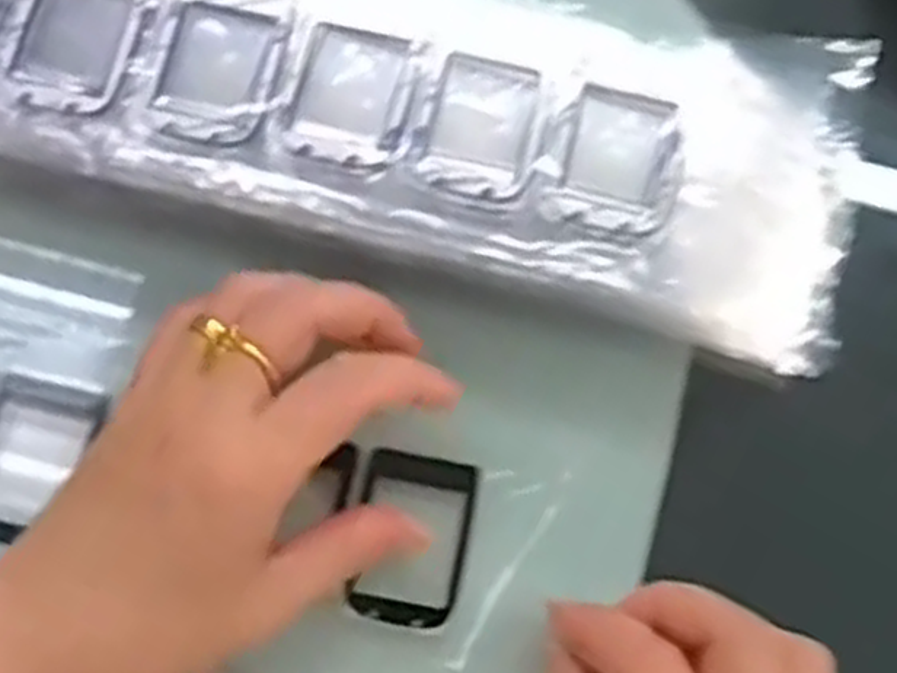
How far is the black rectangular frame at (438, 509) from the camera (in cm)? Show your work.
Endpoints: (424, 455), (396, 627)
Real size ~ 5.4 cm
Apparent size = sqrt((424 - 396)**2 + (627 - 455)**2) = 174 px
Focal length ~ 1140 px
Distance = focal length * real size / apparent size = 1140 * 5.4 / 174 = 35.4 cm
